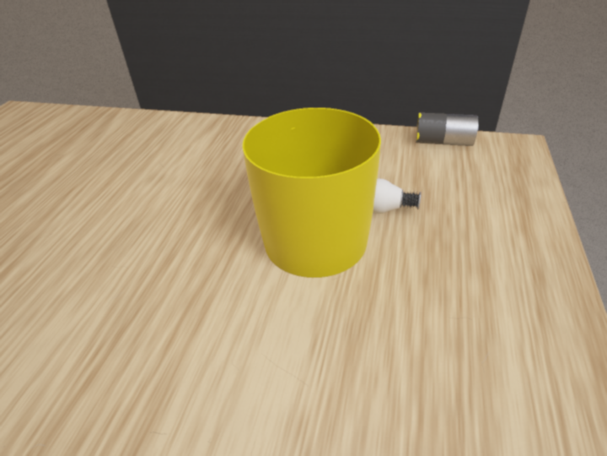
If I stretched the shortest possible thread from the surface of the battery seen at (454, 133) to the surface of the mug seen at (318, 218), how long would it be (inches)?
5 in.
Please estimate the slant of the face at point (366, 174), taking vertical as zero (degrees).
1 degree.
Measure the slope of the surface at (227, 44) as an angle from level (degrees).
90 degrees.
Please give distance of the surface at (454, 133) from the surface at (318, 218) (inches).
10 in.
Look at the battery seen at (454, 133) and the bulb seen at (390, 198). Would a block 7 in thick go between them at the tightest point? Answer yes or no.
No.
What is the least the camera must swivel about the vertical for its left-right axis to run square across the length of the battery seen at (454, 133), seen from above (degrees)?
76 degrees.
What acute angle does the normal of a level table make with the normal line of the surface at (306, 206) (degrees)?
88 degrees.
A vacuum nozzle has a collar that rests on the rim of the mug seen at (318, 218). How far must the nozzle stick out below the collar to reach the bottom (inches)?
4 in.
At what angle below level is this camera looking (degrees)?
41 degrees.
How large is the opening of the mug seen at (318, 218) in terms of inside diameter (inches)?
4 in.
